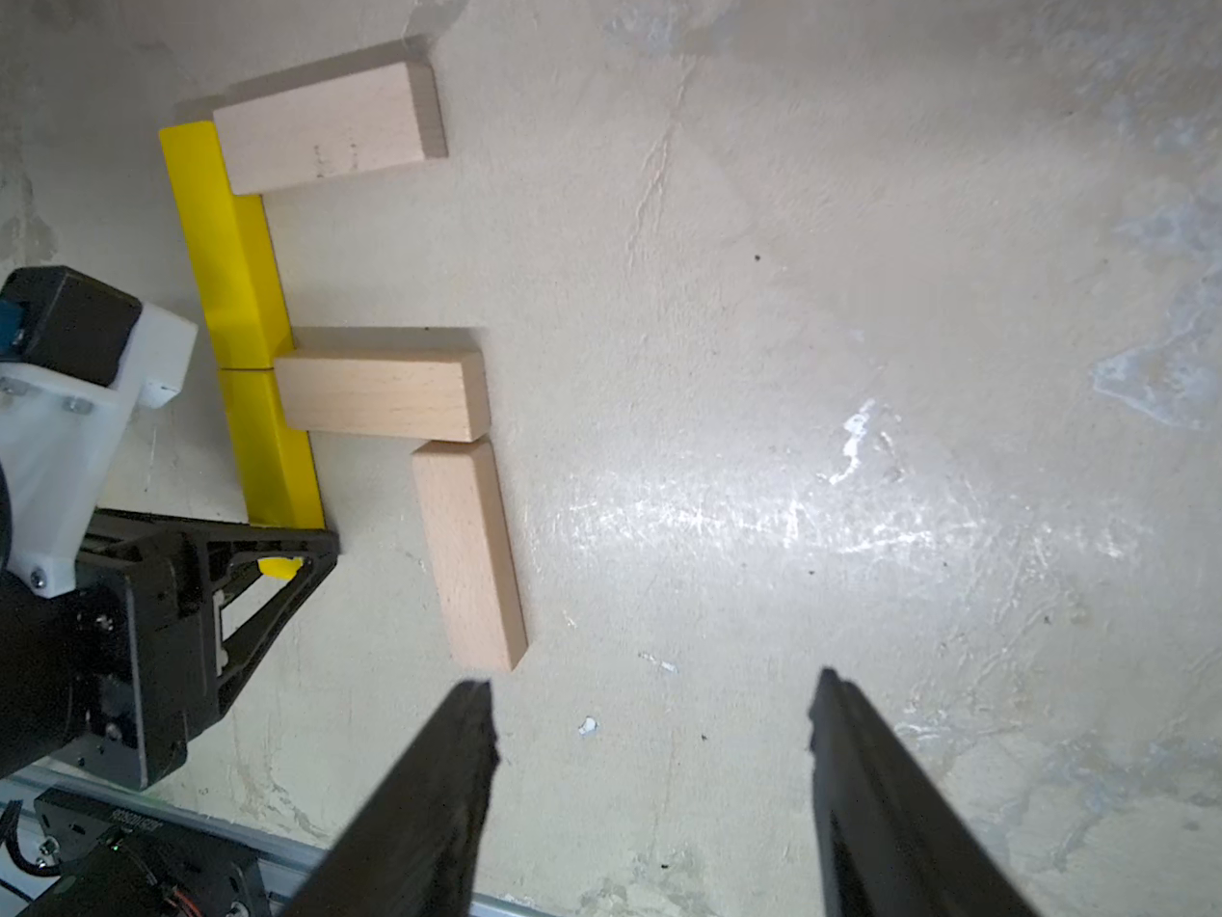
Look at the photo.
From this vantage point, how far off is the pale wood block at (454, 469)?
The camera is 24.8 cm from the pale wood block at (454, 469).

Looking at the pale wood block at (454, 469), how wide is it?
It's about 3.3 cm across.

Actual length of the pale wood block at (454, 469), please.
9.2 cm or so.

